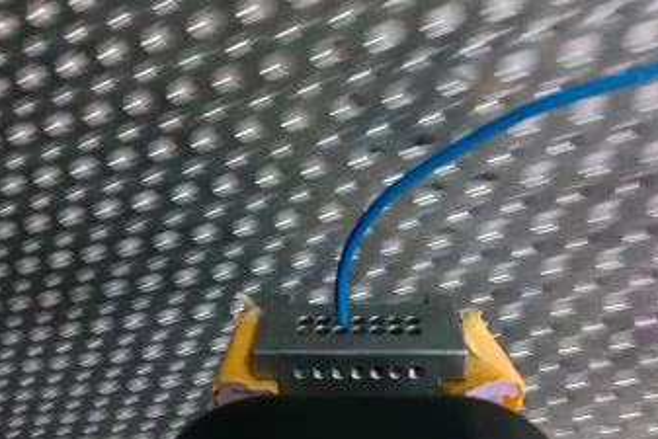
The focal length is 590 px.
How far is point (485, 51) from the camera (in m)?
0.20
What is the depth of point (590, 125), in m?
0.20
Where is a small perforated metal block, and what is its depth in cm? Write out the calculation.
Position in the image: (393, 354)
Endpoints: (256, 346), (463, 344)
Apparent size = sqrt((463 - 256)^2 + (346 - 344)^2) = 207 px
Actual size ≈ 4.0 cm
Depth = focal length * actual size / apparent size = 590 * 4.0 / 207 = 11.4 cm
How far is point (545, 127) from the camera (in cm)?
20.3
